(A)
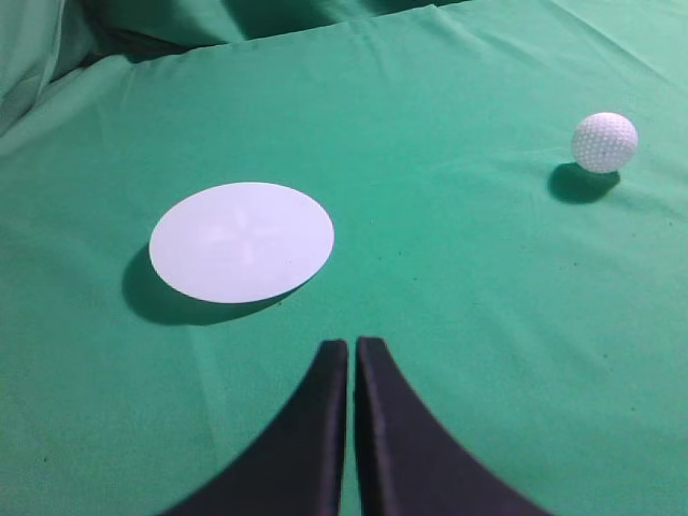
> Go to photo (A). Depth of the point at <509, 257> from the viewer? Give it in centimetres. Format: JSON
{"result_cm": 31.8}
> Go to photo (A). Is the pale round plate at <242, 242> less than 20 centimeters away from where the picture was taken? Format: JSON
{"result": false}
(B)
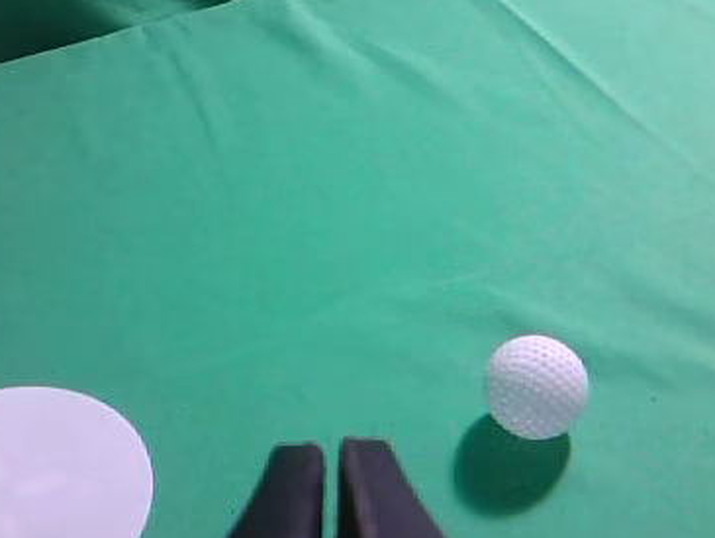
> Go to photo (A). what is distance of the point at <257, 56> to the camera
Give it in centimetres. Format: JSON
{"result_cm": 63.7}
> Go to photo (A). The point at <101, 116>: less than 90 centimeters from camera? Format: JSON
{"result": true}
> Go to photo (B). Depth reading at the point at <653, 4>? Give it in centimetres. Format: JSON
{"result_cm": 66.4}
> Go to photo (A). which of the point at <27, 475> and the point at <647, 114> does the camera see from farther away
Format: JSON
{"result": "point at <647, 114>"}
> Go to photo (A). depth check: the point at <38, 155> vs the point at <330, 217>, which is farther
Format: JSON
{"result": "point at <38, 155>"}
